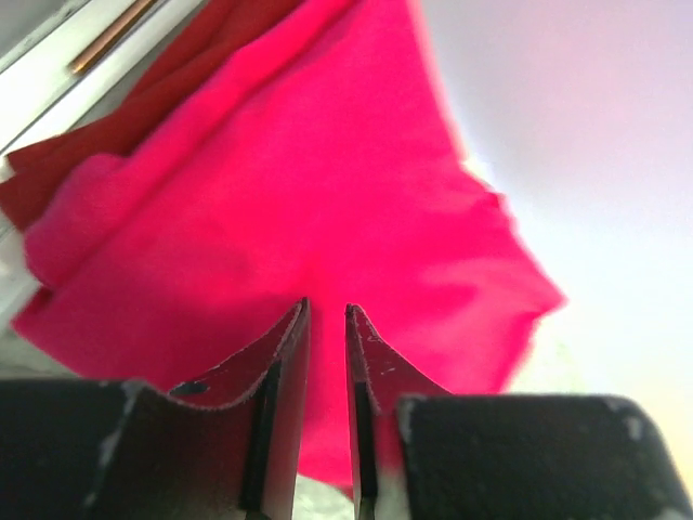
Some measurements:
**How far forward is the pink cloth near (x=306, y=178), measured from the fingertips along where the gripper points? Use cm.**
6.1 cm

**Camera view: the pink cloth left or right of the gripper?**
Left

